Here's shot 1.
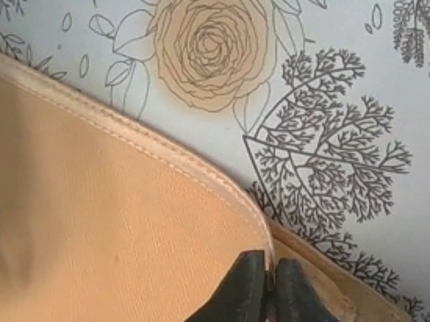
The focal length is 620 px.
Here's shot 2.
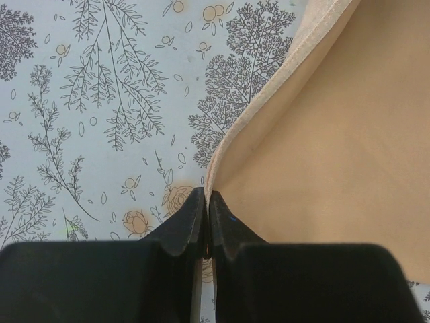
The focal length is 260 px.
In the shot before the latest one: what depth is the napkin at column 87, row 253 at 0.207 meters
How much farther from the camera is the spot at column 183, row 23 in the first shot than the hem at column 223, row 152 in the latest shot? 0.042 meters
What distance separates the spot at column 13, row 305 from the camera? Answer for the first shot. 0.226 meters
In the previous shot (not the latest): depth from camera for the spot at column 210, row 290 0.183 meters
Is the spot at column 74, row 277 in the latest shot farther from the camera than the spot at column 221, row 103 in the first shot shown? no
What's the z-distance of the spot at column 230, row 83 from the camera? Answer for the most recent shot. 0.193 meters
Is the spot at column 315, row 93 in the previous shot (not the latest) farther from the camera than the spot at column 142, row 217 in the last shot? no
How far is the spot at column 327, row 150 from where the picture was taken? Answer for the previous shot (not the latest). 0.164 meters
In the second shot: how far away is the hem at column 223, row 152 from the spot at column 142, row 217 0.092 meters
